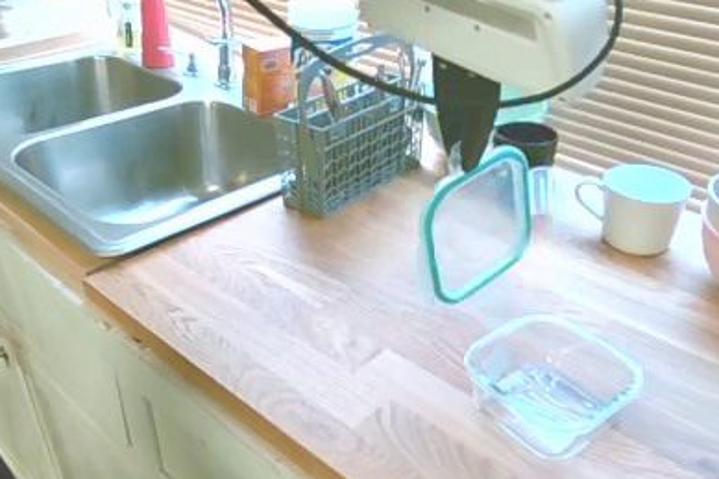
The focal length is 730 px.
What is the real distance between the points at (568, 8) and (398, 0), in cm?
14.9
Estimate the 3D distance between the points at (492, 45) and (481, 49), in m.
0.01
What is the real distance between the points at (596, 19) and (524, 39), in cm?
4.5
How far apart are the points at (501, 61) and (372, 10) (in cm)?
12.6
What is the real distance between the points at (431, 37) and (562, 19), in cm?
12.2
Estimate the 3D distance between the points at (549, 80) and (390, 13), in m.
0.14
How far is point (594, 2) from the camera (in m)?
0.43
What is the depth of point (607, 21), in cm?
44.5
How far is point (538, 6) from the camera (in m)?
0.43
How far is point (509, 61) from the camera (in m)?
0.48
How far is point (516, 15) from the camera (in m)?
0.46
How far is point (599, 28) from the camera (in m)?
0.44
